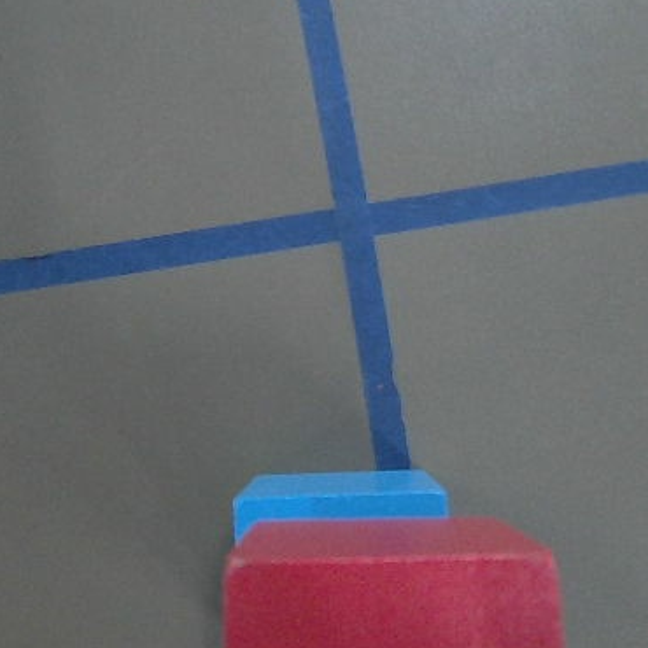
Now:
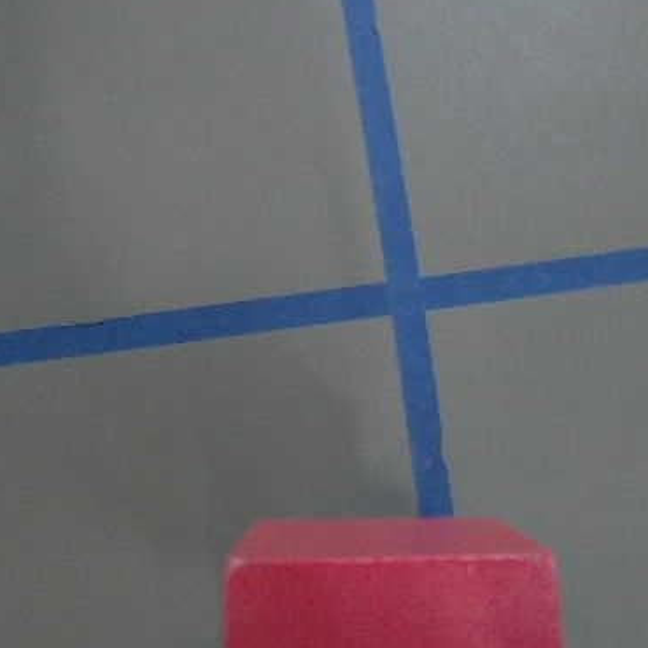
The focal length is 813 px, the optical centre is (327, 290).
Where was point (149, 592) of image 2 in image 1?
[102, 524]
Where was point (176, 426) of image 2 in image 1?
[125, 357]
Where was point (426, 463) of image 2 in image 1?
[377, 387]
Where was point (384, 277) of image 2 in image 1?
[332, 203]
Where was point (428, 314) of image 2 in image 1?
[376, 239]
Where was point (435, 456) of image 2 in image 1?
[386, 380]
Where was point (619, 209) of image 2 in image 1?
[566, 130]
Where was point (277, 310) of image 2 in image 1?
[225, 240]
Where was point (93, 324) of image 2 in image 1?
[40, 258]
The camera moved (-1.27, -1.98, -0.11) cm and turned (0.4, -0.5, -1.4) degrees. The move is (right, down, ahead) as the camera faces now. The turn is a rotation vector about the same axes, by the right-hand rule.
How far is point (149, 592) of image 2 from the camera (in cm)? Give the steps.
Same point in image 1: (102, 524)
Lens distortion: small
Corrected for the turn = (102, 524) rotated by (-0.4, 0.5, 1.4) degrees = (103, 524)
Parallax in y = 524 - 592 = -68 px
Pixels from centre = 524 - 290 = 234 px
Depth = (focal length * move down - pixels from centre * move ahead) / parallax = (813 * (-1.98) - 234 * (-0.11)) / (-68) = (-1609.74 - (-25.74)) / (-68) = -1584 / (-68) = 23.3 cm
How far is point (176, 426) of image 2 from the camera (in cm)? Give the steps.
Same point in image 1: (125, 357)
Lens distortion: small
Corrected for the turn = (125, 357) rotated by (-0.4, 0.5, 1.4) degrees = (131, 358)
Parallax in y = 358 - 426 = -68 px
Pixels from centre = 358 - 290 = 68 px
Depth = (focal length * move down - pixels from centre * move ahead) / parallax = (813 * (-1.98) - 68 * (-0.11)) / (-68) = (-1609.74 - (-7.48)) / (-68) = -1602.26 / (-68) = 23.6 cm
